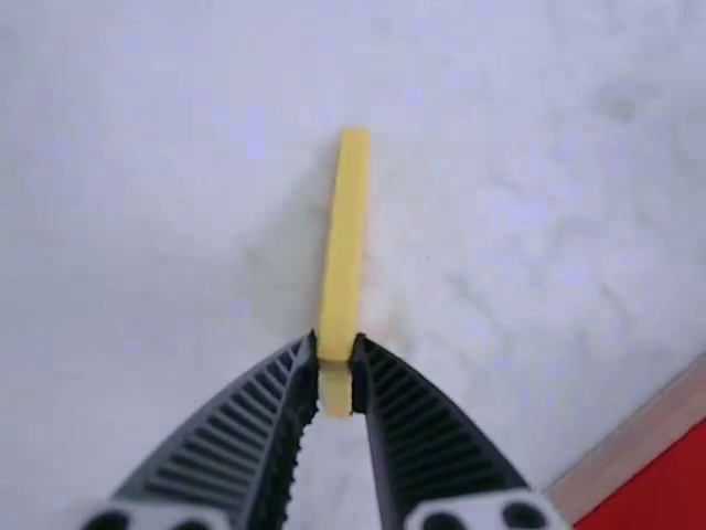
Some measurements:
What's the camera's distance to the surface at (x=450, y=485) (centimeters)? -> 8.3
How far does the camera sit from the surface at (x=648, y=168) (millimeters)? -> 134
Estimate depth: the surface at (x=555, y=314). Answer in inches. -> 5.9
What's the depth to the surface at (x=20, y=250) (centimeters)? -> 14.8
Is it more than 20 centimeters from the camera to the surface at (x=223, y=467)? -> No
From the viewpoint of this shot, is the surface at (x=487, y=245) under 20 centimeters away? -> Yes
